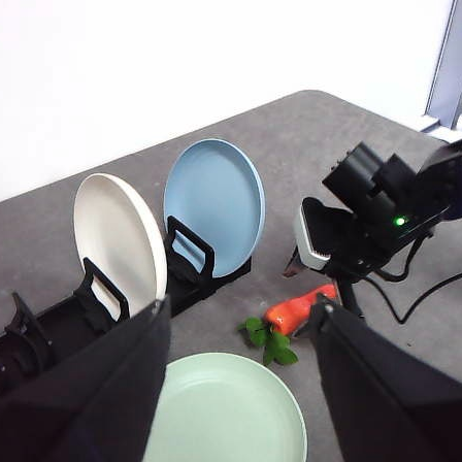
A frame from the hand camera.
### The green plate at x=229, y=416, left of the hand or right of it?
Hmm, left.

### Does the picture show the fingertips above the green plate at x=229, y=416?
Yes.

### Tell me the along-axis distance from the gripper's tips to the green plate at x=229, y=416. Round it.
Roughly 30 centimeters.

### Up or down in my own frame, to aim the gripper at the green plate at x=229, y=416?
Move down.

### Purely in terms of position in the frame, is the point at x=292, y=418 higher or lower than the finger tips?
The point at x=292, y=418 is lower in the frame.

